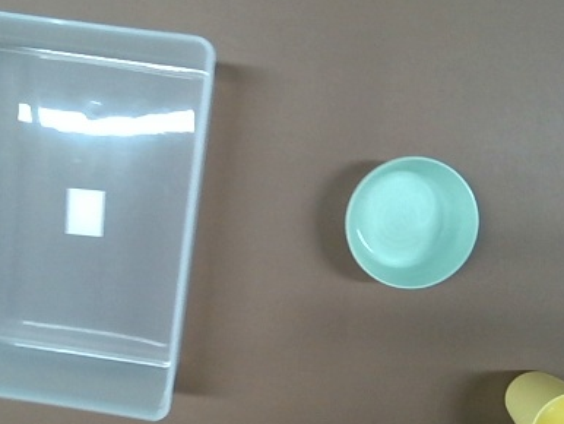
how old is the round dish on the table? Can't tell its age from a photo.
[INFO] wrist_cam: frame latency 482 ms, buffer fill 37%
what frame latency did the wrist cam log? 482 ms
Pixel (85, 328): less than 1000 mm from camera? Yes.
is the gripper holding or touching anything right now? Nothing that I can see.
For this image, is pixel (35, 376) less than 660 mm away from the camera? Yes.
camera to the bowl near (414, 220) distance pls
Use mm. The camera is 564 mm from the bowl near (414, 220).
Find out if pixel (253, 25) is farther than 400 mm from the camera Yes.
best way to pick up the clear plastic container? Grip it by the rim, keep it level.
